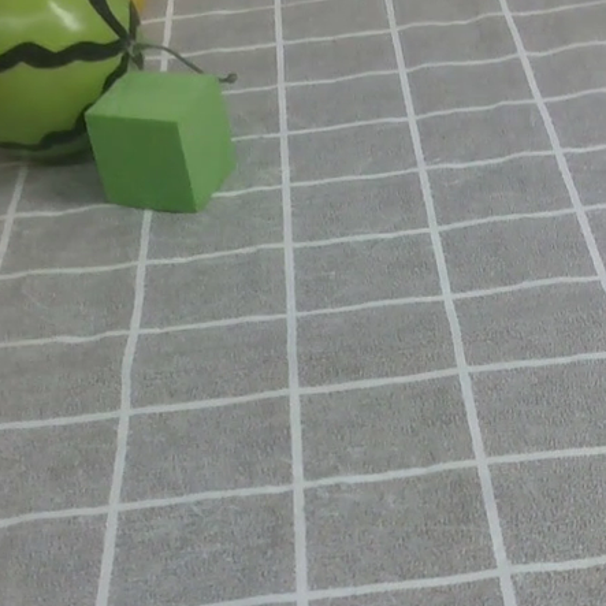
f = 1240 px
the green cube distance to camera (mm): 405
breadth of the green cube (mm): 48
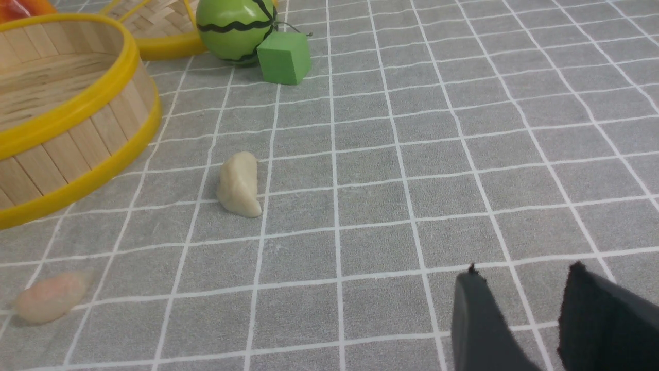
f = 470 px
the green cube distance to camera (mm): 408
